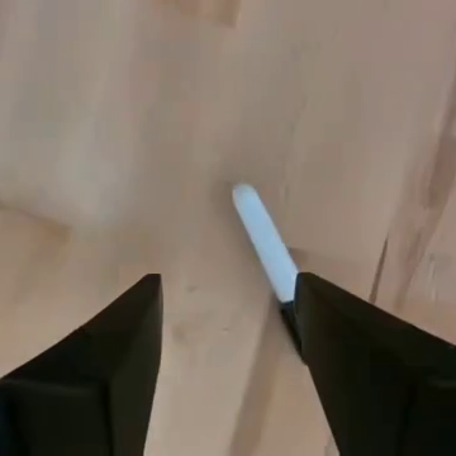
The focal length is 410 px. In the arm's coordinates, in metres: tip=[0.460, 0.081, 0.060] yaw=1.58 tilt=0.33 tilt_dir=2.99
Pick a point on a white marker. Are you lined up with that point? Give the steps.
White marker: at (264, 233)
Going straight down, the gripper lands at: (215, 264)
Offset right in the image ≈ 0.021 m
Offset up in the image ≈ 0.013 m
Image right, in the arm's axes = (cos(yaw), sin(yaw)) = (cos(1.58), sin(1.58)) = (-0.009, 1.000)
Image up, in the arm's axes = (-sin(yaw), cos(yaw)) = (-1.000, -0.009)
Move = offset right × image right + offset up × image up = 0.021 × (-0.009, 1.000) + 0.013 × (-1.000, -0.009) = (-0.013, 0.021) m
Goal = tip + move = (0.460, 0.081) + (-0.013, 0.021) = (0.447, 0.102) m
Length of the move = √((-0.013)² + 0.021²) = 0.025 m
Lined up (within 0.02 m)? 0.025 ≥ 0.02, so no
